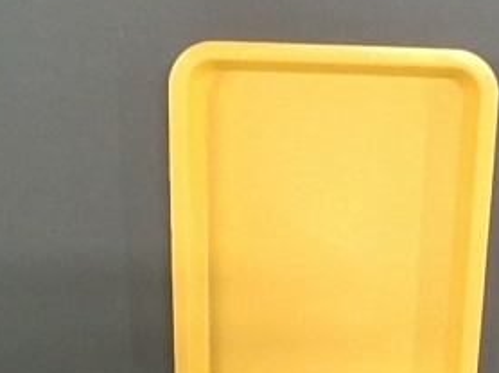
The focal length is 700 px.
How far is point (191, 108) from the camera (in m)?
0.571
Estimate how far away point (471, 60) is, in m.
0.550
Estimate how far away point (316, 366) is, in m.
0.637
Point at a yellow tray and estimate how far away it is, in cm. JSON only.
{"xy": [334, 237], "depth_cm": 61.1}
